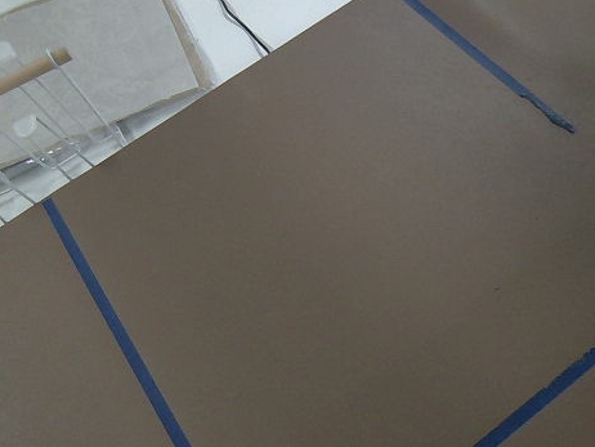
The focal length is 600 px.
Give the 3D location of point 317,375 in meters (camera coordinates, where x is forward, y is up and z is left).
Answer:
(0.448, -0.114, -0.015)

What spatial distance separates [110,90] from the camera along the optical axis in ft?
2.441

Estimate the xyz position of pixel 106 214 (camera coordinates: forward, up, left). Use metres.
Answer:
(0.551, 0.008, 0.172)

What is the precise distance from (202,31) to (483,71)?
1.275 ft

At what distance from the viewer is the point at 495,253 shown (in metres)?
0.465

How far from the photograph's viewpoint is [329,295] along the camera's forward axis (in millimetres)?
476

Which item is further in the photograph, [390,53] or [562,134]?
[390,53]

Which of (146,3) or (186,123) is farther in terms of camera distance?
(146,3)

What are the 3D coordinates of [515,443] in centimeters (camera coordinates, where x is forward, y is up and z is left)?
(40.1, -15.1, -14.9)

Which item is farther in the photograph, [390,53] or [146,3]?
[146,3]

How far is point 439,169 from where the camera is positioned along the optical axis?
507mm

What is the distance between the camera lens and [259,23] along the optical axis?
767mm

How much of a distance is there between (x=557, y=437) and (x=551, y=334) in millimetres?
72

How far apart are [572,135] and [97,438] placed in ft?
1.487

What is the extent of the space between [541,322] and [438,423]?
107 millimetres

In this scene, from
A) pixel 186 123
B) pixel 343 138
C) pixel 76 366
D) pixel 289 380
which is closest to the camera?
pixel 289 380

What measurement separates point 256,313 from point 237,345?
0.029 m

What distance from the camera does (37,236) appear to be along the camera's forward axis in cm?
55.3

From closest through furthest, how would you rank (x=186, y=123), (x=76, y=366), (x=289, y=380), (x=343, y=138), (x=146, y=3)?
1. (x=289, y=380)
2. (x=76, y=366)
3. (x=343, y=138)
4. (x=186, y=123)
5. (x=146, y=3)

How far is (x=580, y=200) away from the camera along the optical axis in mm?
471

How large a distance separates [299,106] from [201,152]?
0.101 meters

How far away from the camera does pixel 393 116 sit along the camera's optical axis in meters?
0.540

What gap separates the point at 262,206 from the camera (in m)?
0.524
